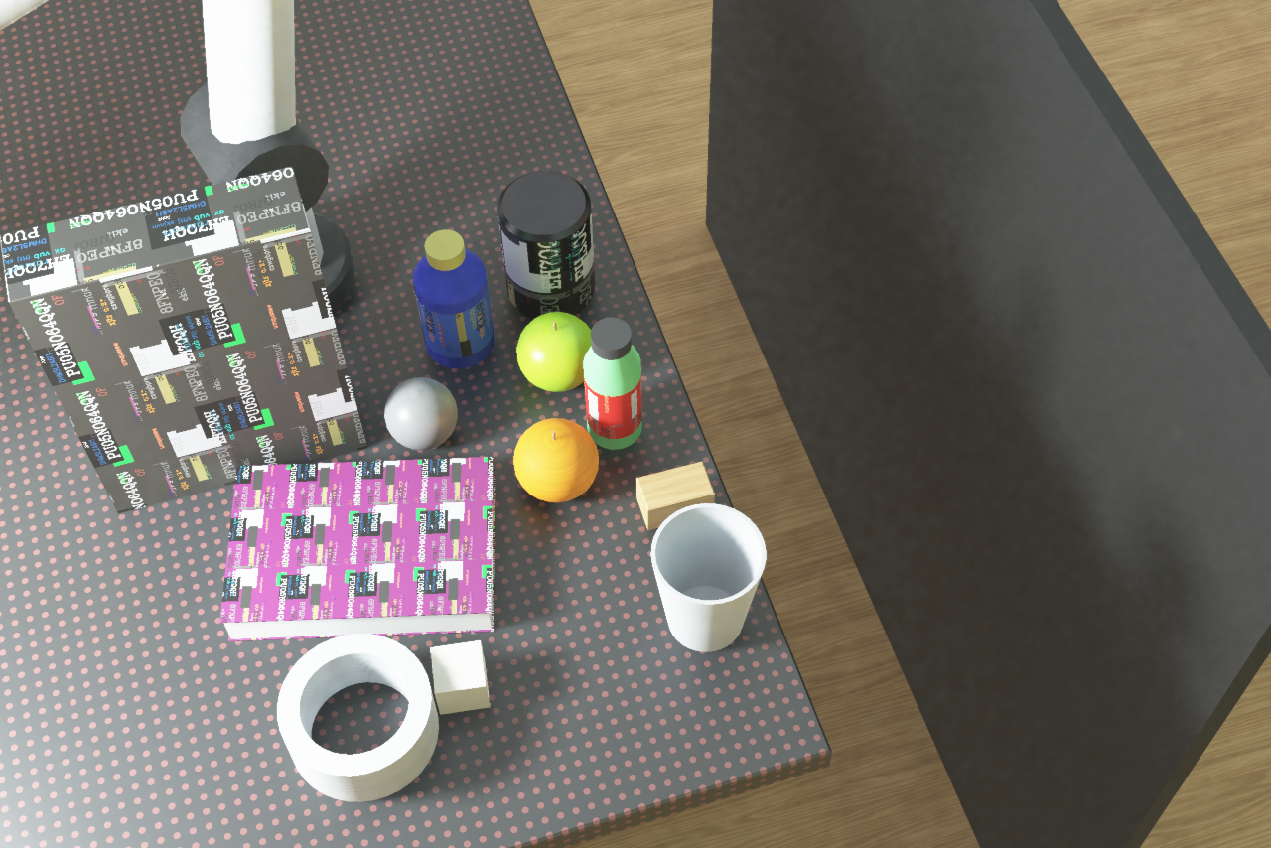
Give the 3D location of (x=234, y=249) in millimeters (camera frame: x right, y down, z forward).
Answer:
(-264, -115, 1130)

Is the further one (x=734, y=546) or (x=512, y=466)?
(x=512, y=466)

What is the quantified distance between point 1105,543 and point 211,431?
0.764 meters

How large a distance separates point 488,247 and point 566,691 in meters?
0.421

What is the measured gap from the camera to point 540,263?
1.359m

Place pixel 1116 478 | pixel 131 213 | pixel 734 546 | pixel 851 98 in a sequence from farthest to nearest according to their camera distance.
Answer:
pixel 851 98
pixel 1116 478
pixel 734 546
pixel 131 213

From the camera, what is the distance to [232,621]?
1.242m

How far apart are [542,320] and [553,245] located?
0.060 m

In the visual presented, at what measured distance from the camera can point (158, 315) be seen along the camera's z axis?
1.159 metres

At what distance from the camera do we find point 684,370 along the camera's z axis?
2.507 metres

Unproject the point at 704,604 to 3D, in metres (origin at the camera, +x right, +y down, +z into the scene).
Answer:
(0.047, 0.123, 1.169)

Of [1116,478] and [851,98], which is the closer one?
[1116,478]

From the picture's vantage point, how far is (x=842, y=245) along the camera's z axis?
200.9 centimetres

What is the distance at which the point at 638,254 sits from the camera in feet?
8.623

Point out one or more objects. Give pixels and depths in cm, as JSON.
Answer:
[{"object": "block", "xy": [460, 677], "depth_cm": 120.9}, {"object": "ball", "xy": [421, 413], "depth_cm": 131.5}]

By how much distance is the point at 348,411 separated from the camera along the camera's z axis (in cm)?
131.2

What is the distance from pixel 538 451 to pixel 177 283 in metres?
0.298

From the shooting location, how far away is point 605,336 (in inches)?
49.75
